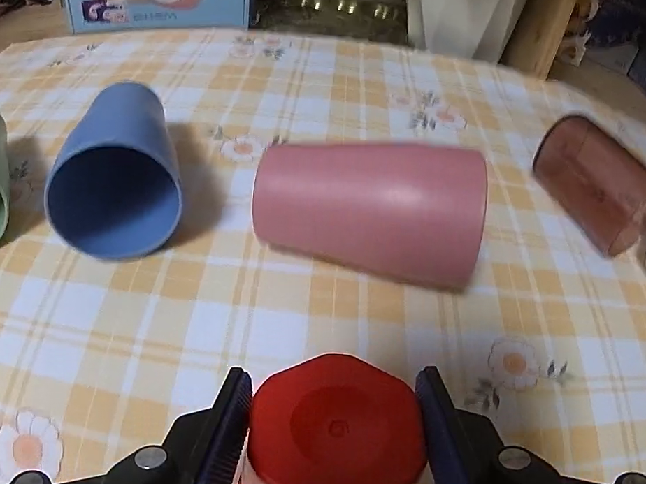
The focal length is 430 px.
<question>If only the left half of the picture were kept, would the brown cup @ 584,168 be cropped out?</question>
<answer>yes</answer>
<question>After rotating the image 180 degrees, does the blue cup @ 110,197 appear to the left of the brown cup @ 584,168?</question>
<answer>no</answer>
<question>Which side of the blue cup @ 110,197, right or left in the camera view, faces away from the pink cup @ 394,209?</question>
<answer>left</answer>
